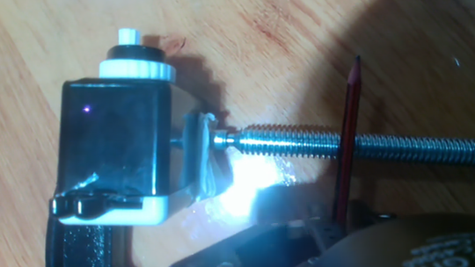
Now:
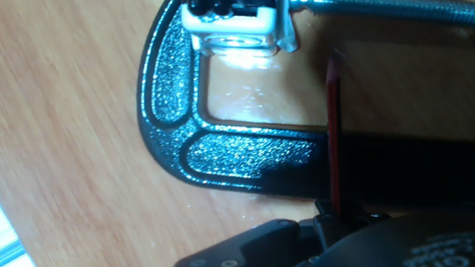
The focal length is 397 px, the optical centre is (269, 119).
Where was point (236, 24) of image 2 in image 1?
[118, 217]
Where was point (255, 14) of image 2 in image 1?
[140, 205]
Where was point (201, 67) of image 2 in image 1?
hidden
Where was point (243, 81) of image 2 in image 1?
[172, 225]
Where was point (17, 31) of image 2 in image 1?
out of view
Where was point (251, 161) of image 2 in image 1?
out of view
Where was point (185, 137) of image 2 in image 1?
out of view
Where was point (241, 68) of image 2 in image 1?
hidden
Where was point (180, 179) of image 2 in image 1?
out of view
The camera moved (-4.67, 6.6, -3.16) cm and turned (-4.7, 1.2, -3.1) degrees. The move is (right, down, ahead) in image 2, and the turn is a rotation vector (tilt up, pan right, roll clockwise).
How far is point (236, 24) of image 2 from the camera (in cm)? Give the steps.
In image 1: (118, 217)
Lens distortion: small
Without the rotation = (118, 217) rotated by (4.7, -1.2, 3.1) degrees = (107, 175)
Shift in y = 175 - 24 = 151 px
Pixels from centre = 175 - 119 = 56 px
Depth = (focal length · move down - pixels from centre · move ahead) / shift = (397 · 6.6 - 56 · (-3.16)) / 151 = (2620.2 - (-176.96)) / 151 = 2797.16 / 151 = 18.5 cm
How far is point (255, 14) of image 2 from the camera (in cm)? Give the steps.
In image 1: (140, 205)
Lens distortion: small
Without the rotation = (140, 205) rotated by (4.7, -1.2, 3.1) degrees = (129, 165)
Shift in y = 165 - 14 = 151 px
Pixels from centre = 165 - 119 = 46 px
Depth = (focal length · move down - pixels from centre · move ahead) / shift = (397 · 6.6 - 46 · (-3.16)) / 151 = (2620.2 - (-145.36)) / 151 = 2765.56 / 151 = 18.3 cm
